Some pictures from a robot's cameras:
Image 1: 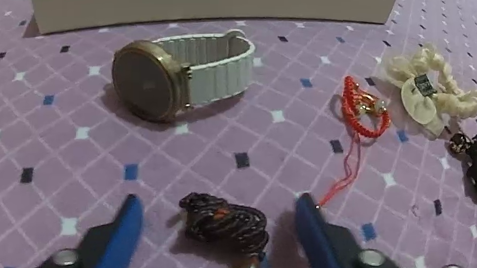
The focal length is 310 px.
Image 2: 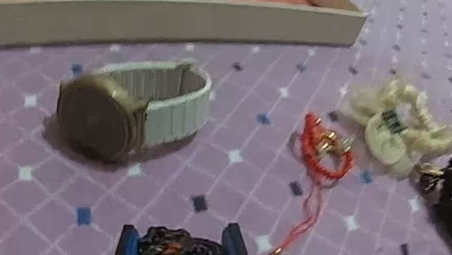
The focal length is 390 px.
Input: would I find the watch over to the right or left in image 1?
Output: left
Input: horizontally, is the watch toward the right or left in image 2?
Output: left
